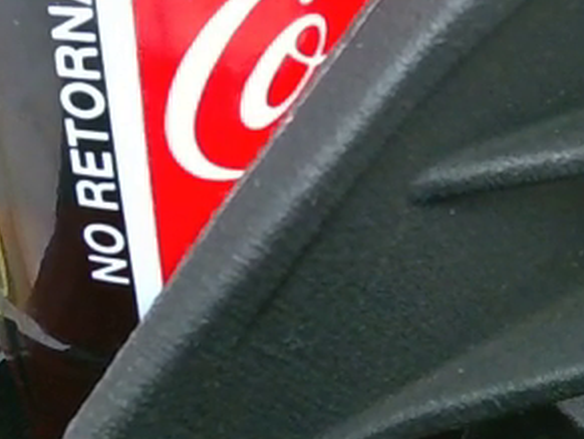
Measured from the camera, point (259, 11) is 6.1 cm away.
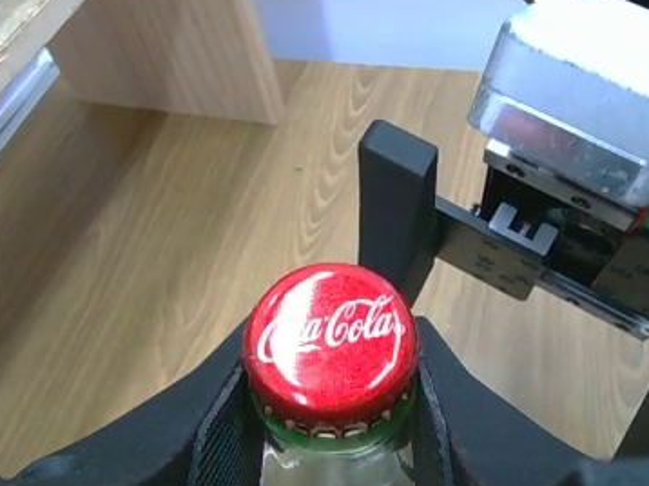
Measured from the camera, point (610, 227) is 21.0 cm away.
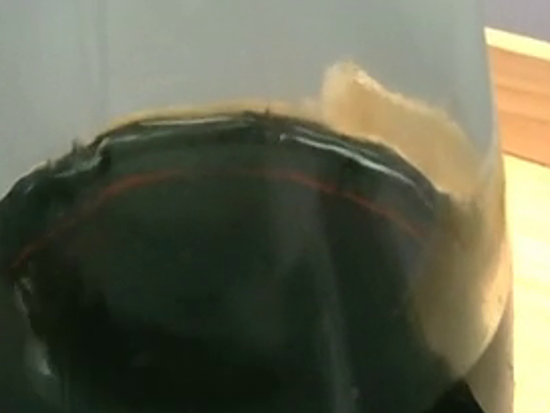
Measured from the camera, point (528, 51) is 33.9 cm away.
